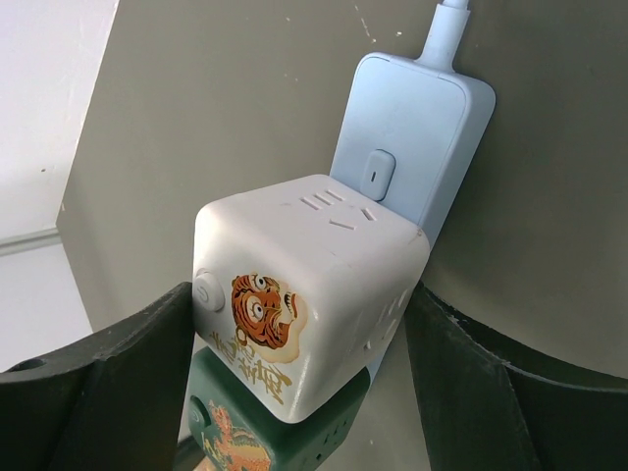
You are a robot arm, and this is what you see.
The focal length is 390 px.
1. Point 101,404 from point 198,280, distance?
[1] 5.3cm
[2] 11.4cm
[1] 5.3cm
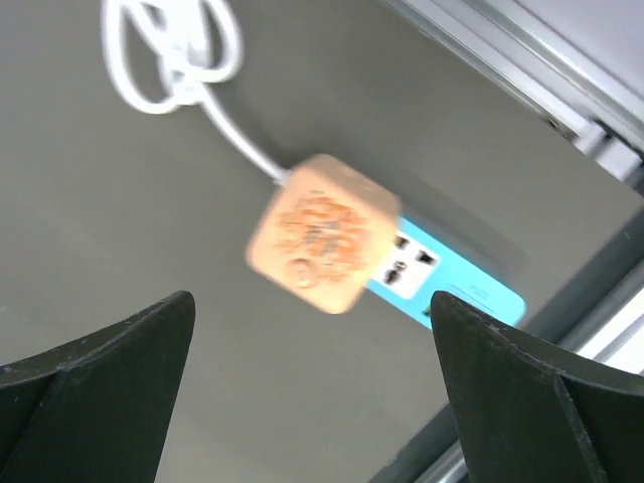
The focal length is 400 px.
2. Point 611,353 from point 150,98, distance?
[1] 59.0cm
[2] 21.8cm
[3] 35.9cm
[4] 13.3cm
[3] 35.9cm
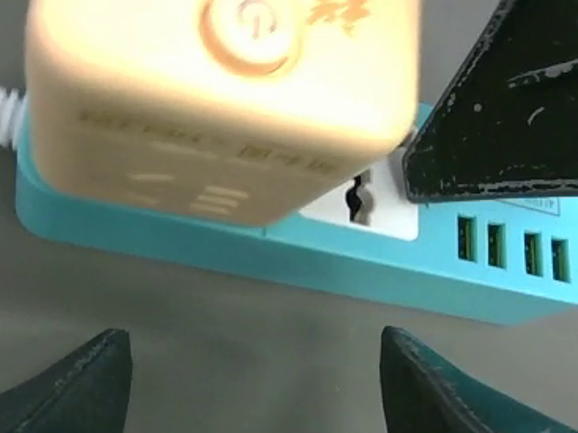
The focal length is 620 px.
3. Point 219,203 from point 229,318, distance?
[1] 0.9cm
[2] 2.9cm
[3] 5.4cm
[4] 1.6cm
[3] 5.4cm
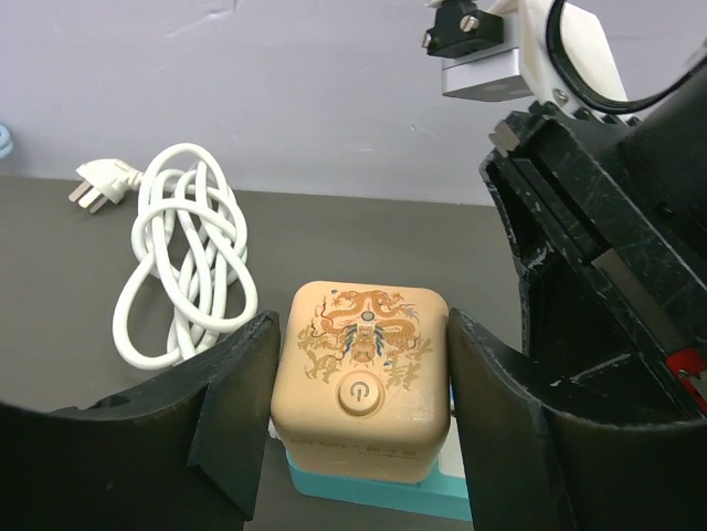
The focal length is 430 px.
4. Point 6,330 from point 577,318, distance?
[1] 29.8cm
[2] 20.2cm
[1] 29.8cm
